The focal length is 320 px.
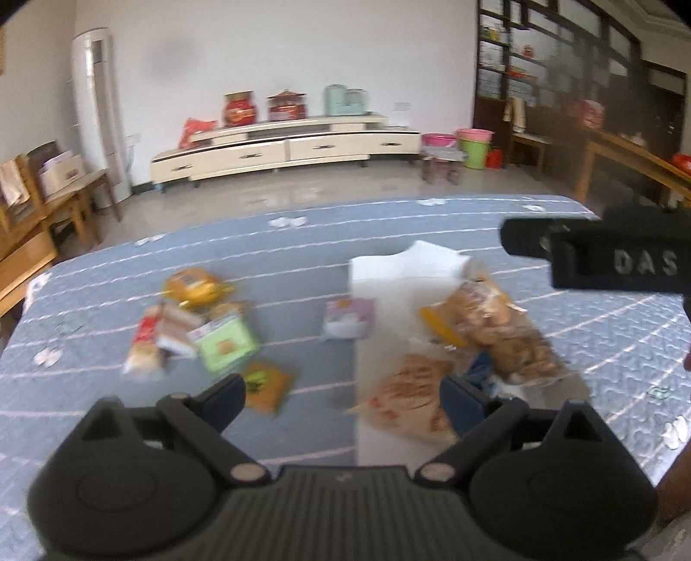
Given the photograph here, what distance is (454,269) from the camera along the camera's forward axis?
388mm

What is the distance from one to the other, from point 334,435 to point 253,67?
276.5 cm

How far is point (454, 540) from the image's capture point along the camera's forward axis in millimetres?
41

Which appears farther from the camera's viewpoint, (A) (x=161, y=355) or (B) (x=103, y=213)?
(B) (x=103, y=213)

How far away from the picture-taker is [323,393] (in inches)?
10.65

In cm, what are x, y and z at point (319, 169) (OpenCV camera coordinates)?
(-20.5, -111.3, 251.8)

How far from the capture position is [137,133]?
209.1 cm

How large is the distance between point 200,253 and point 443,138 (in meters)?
2.598

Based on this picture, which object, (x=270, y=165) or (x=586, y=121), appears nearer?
(x=586, y=121)

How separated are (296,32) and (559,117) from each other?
258.2 centimetres

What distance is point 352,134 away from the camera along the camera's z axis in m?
2.332

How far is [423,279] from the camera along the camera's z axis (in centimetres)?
39.2

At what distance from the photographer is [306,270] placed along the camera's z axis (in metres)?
0.421

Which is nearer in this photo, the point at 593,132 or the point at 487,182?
the point at 593,132

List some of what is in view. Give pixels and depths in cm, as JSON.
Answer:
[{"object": "blurred biscuit bag", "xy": [501, 332], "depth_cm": 25.0}, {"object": "blue quilted table", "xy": [583, 311], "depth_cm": 34.8}]

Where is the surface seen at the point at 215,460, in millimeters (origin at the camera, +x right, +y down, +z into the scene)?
(-29, 35, 63)

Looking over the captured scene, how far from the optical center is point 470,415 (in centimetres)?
10.1

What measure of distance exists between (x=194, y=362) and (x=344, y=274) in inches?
8.36
